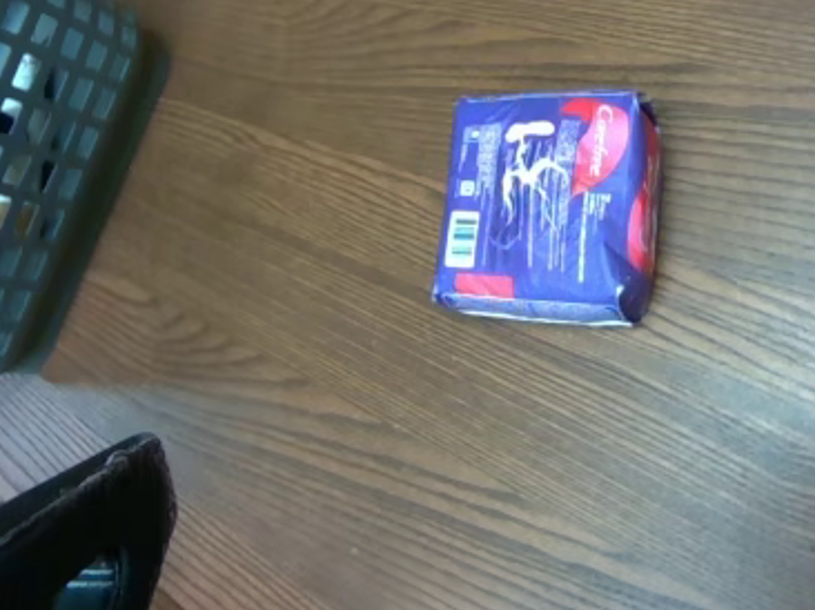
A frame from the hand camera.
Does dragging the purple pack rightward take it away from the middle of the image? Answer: Yes
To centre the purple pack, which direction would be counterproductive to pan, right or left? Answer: Left
